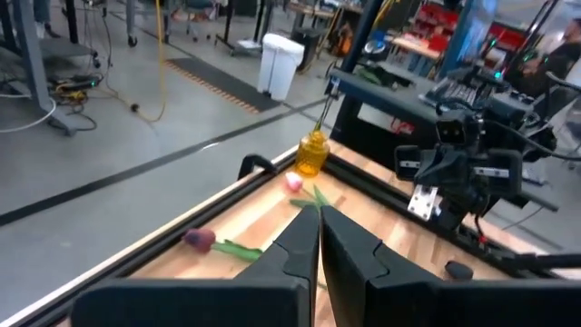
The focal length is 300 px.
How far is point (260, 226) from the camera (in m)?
0.521
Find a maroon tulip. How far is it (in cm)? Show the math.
Pixel: (198, 237)
Edges: (190, 230), (210, 245)
Size in the image = √((210 − 190)² + (245 − 230)²) = 25 px
True size ≈ 3.7 cm
Depth = focal length × true size ÷ size in the image = 300 × 3.7 ÷ 25 = 44.4 cm
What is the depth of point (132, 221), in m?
1.468
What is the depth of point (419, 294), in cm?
3.9
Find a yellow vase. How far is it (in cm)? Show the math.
Pixel: (313, 145)
Edges: (299, 147), (324, 160)
Size in the image = √((324 − 299)² + (160 − 147)²) = 28 px
True size ≈ 6.6 cm
Depth = focal length × true size ÷ size in the image = 300 × 6.6 ÷ 28 = 70.7 cm
